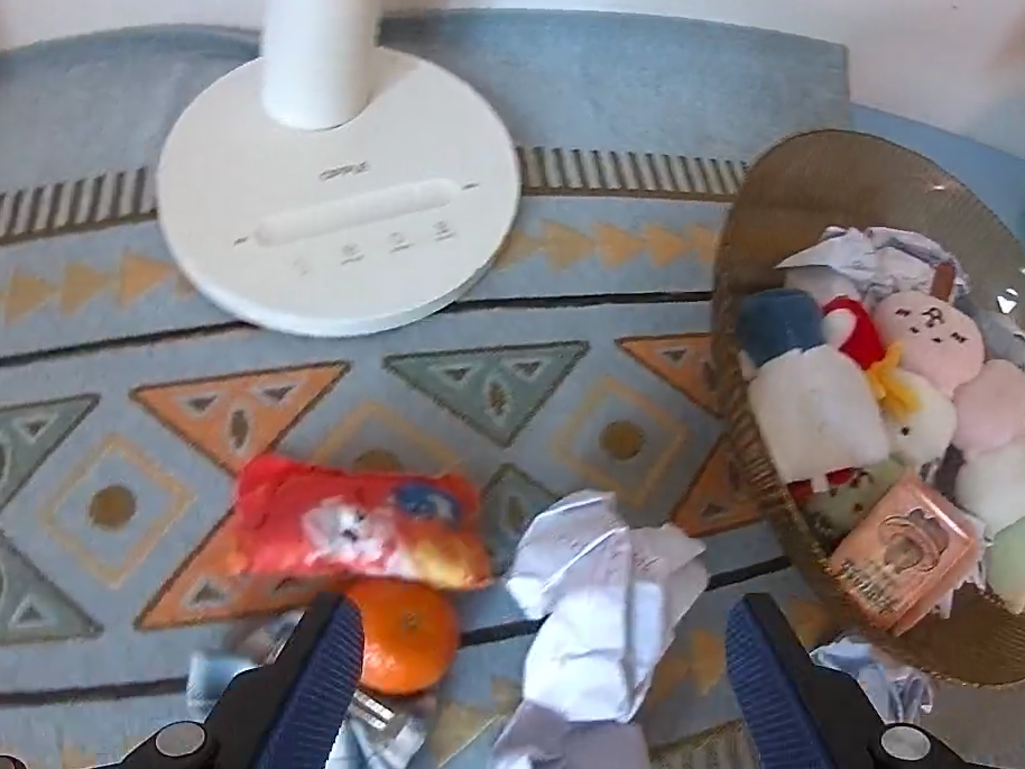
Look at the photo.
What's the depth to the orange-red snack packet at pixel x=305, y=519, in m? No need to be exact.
Depth: 0.20 meters.
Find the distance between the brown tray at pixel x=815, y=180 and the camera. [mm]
Approximately 294 millimeters.
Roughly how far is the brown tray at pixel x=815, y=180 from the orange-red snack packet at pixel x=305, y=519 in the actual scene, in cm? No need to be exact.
Around 27 centimeters, point to point.
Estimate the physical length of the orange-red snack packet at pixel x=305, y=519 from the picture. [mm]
Maybe 79 millimeters.
